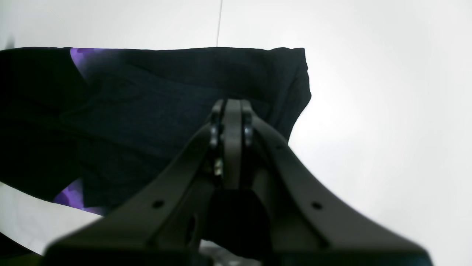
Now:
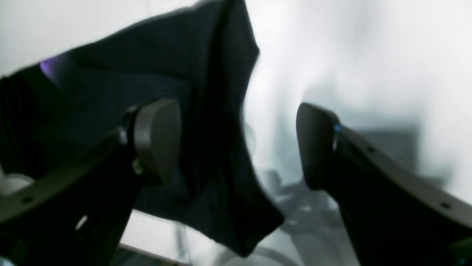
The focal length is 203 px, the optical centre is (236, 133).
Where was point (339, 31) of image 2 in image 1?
[357, 94]
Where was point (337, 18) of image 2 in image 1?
[357, 85]
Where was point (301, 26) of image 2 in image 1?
[333, 84]
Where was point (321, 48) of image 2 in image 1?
[344, 101]
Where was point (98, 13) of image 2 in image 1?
[160, 23]
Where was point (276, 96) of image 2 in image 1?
[306, 129]
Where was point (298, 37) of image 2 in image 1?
[329, 90]
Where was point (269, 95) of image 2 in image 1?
[301, 127]
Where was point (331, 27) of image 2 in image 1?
[352, 89]
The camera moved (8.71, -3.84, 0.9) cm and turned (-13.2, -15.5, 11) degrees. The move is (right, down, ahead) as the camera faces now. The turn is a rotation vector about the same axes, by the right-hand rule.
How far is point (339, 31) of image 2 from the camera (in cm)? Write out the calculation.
Same point in image 1: (357, 94)
Lens distortion: small
Without the rotation = (357, 94) rotated by (13.2, 15.5, -11) degrees = (448, -13)
Disparity in x = 448 − 339 = 109 px
Pixels from centre = 448 − 236 = 212 px
Depth = (focal length × move right − pixels from centre × move ahead) / disparity = (203 × 8.71 − 212 × 0.9) / 109 = (1768.13 − 190.8) / 109 = 1577.33 / 109 = 14.5 cm
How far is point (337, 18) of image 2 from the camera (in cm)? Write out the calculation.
Same point in image 1: (357, 85)
Lens distortion: small
Without the rotation = (357, 85) rotated by (13.2, 15.5, -11) degrees = (448, -27)
Disparity in x = 448 − 337 = 111 px
Pixels from centre = 448 − 236 = 212 px
Depth = (focal length × move right − pixels from centre × move ahead) / disparity = (203 × 8.71 − 212 × 0.9) / 111 = (1768.13 − 190.8) / 111 = 1577.33 / 111 = 14.2 cm
